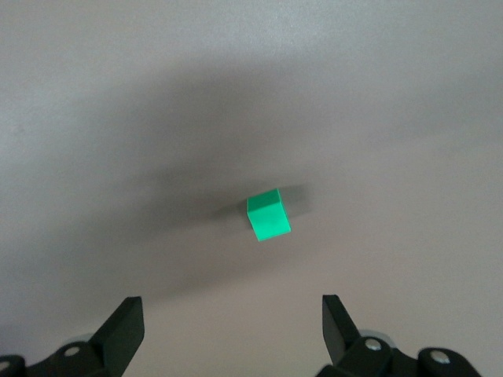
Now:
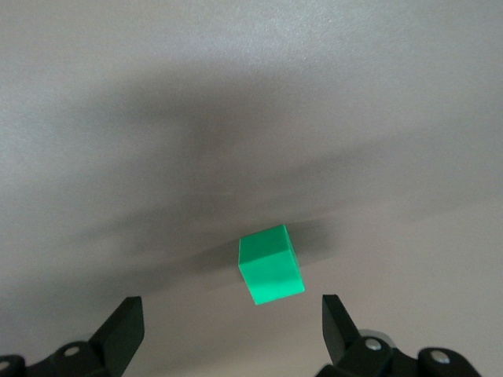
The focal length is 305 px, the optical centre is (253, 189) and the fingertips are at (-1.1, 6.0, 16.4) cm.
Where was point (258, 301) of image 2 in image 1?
[260, 238]
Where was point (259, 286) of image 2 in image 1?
[260, 227]
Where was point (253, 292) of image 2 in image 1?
[256, 231]
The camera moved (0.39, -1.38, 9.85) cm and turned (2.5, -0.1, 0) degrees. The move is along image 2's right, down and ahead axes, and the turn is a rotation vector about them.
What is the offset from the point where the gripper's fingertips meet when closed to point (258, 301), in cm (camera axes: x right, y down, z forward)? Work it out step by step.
Match in image 1: (260, 238)
Lens distortion: small
With the camera's turn undone = (260, 238) rotated by (-2.5, 0.1, 0) degrees = (261, 252)
Disparity in y = 252 - 301 = -49 px
Pixels from centre = 252 - 189 = 63 px
Depth = (focal length * move down - pixels from centre * move ahead) / disparity = (305 * (-1.38) - 63 * 9.85) / (-49) = (-420.9 - 620.55) / (-49) = -1041.45 / (-49) = 21.3 cm
Right of the camera = (x - centre x) * depth / focal length = (258 - 253) * 21.3 / 305 = 0.3 cm
Down from the camera = (y - centre y) * depth / focal length = (301 - 189) * 21.3 / 305 = 7.8 cm
Offset = (right, down, depth) - fingertips = (0.3, 7.8, 21.3) - (-1.1, 6.0, 16.4) = (1.4, 1.8, 4.9) cm
Would the fingertips close on that exact spot? no
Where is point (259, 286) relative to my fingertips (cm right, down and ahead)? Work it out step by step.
Match in image 1: (260, 227)
Lens distortion: small
With the camera's turn undone = (260, 227) rotated by (-2.5, 0.1, 0) degrees = (261, 241)
Disparity in y = 241 - 286 = -45 px
Pixels from centre = 241 - 189 = 52 px
Depth = (focal length * move down - pixels from centre * move ahead) / disparity = (305 * (-1.38) - 52 * 9.85) / (-45) = (-420.9 - 512.2) / (-45) = -933.1 / (-45) = 20.7 cm
Right of the camera = (x - centre x) * depth / focal length = (259 - 253) * 20.7 / 305 = 0.4 cm
Down from the camera = (y - centre y) * depth / focal length = (286 - 189) * 20.7 / 305 = 6.6 cm
Offset = (right, down, depth) - fingertips = (0.4, 6.6, 20.7) - (-1.1, 6.0, 16.4) = (1.5, 0.6, 4.3) cm
Would the fingertips close on that exact spot? no
